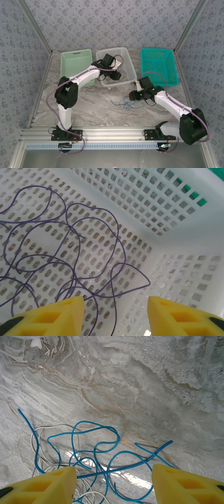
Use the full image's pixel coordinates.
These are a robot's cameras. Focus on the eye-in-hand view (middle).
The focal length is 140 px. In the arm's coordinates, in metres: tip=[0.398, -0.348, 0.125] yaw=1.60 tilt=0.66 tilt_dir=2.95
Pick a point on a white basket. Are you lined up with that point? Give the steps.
White basket: at (196, 220)
Where the gripper would land, going straight down: (104, 291)
Error right in the picture: about 0.092 m
Error up in the picture: about 0.077 m
Picture right, in the arm's axes = (cos(yaw), sin(yaw)) = (cos(1.60), sin(1.60)) = (-0.029, 1.000)
Picture up, in the arm's axes = (-sin(yaw), cos(yaw)) = (-1.000, -0.029)
Move = error right * picture right + error up * picture up = 0.092 * (-0.029, 1.000) + 0.077 * (-1.000, -0.029) = (-0.080, 0.090) m
Target = tip + move = (0.398, -0.348) + (-0.080, 0.090) = (0.318, -0.258) m
Length of the move = sqrt((-0.080)^2 + 0.090^2) = 0.120 m
Lined up (within 0.02 m)? 0.120 >= 0.02, so no
